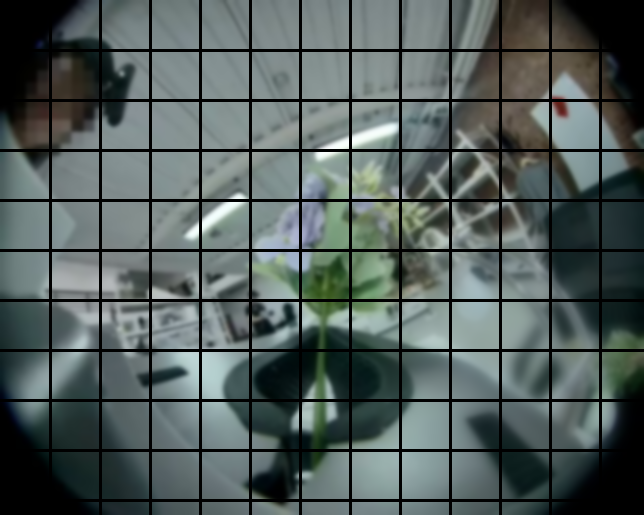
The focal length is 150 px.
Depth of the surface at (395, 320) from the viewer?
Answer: 7.1 ft.
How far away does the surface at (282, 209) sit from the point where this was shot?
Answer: 10.1 ft.
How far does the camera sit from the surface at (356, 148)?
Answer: 7.3 ft.
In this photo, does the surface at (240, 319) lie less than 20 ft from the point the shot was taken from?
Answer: Yep.
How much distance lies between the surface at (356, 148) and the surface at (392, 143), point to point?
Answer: 2.5 ft.
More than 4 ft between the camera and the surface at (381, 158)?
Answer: Yep.
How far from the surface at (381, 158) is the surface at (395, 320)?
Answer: 9.9 ft.
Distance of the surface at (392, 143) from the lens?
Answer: 7.5 ft.
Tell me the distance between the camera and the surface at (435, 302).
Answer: 7.3 ft.
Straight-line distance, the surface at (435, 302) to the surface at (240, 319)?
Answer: 16.9 ft.
